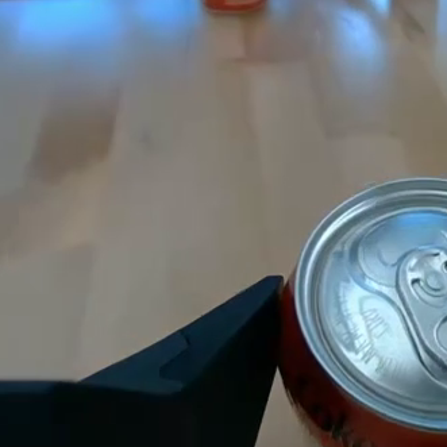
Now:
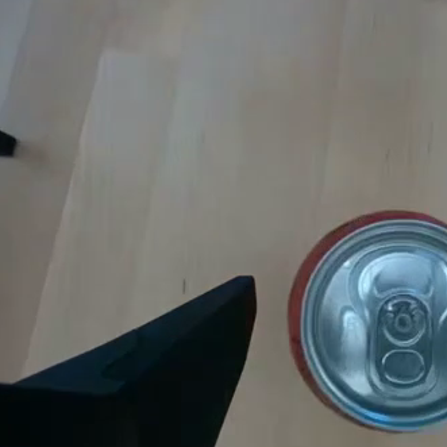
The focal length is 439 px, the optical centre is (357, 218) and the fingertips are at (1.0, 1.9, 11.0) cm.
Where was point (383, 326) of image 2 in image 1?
[413, 293]
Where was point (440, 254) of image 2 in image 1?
[440, 208]
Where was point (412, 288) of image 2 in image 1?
[425, 244]
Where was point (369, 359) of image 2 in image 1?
[417, 343]
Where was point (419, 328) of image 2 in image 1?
out of view
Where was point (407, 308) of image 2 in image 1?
[431, 264]
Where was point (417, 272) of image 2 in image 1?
[422, 227]
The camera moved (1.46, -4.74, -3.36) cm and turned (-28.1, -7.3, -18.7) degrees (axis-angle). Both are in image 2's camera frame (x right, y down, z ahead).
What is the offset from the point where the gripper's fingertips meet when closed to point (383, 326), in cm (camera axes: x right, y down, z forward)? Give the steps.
Match in image 1: (413, 293)
Lens distortion: small
With the camera's turn undone = (413, 293) rotated by (28.1, 7.3, 18.7) degrees = (482, 100)
Shift in y = 100 − 326 = -226 px
Pixels from centre = 100 − 218 = -118 px
Depth = (focal length × move down − pixels from centre × move ahead) / shift = (439 × (-4.74) − (-118) × (-3.36)) / (-226) = (-2080.86 − 396.48) / (-226) = -2477.34 / (-226) = 11.0 cm
Right of the camera = (x − centre x) × depth / focal length = (383 − 357) × 11.0 / 439 = 0.7 cm
Down from the camera = (y − centre y) × depth / focal length = (326 − 218) × 11.0 / 439 = 2.7 cm
From the fingertips = (right, down, depth) − fingertips = (0.7, 2.7, 11.0) − (1.0, 1.9, 11.0) = (-0.3, 0.8, 0.0) cm
Between the fingers? yes
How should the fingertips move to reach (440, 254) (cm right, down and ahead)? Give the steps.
Match in image 1: (440, 208)
Lens distortion: small
With the camera's turn undone = (440, 208) rotated by (28.1, 7.3, 18.7) degrees = (553, 15)
Shift in y = 15 − 254 = -239 px
Pixels from centre = 15 − 218 = -203 px
Depth = (focal length × move down − pixels from centre × move ahead) / shift = (439 × (-4.74) − (-203) × (-3.36)) / (-239) = (-2080.86 − 682.08) / (-239) = -2762.94 / (-239) = 11.6 cm
Right of the camera = (x − centre x) × depth / focal length = (440 − 357) × 11.6 / 439 = 2.2 cm
Down from the camera = (y − centre y) × depth / focal length = (254 − 218) × 11.6 / 439 = 1.0 cm
From the fingertips = (right, down, depth) − fingertips = (2.2, 1.0, 11.6) − (1.0, 1.9, 11.0) = (1.2, -0.9, 0.6) cm
Between the fingers? maybe
